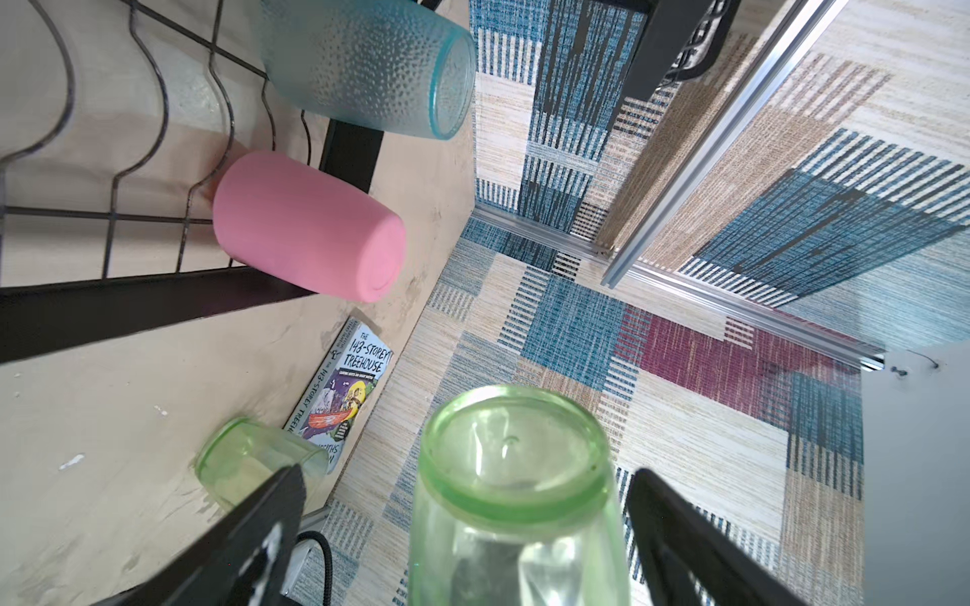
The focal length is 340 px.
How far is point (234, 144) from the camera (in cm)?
22.4
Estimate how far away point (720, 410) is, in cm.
71.7
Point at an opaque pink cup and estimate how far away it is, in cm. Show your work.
Pixel: (298, 223)
Endpoints: (286, 280), (332, 176)
Span in pixels = √((332 − 286)² + (280 − 176)²) = 114 px
True span ≈ 6.9 cm
Distance from the camera = focal length × true span ÷ span in pixels = 340 × 6.9 ÷ 114 = 20.6 cm
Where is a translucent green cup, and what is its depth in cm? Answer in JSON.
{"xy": [244, 453], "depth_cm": 30.3}
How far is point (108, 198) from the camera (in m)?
0.17
